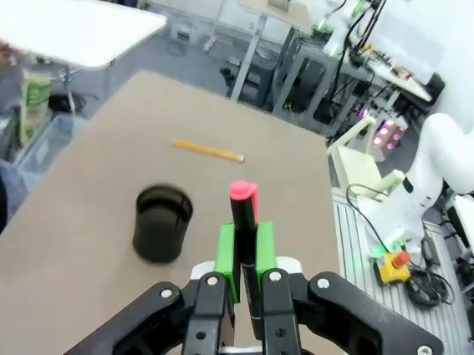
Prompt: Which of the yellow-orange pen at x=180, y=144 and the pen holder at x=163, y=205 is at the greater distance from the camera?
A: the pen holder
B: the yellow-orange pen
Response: B

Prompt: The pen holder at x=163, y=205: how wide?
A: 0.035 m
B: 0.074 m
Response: B

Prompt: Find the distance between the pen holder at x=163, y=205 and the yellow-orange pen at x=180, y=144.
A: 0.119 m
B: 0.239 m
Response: B

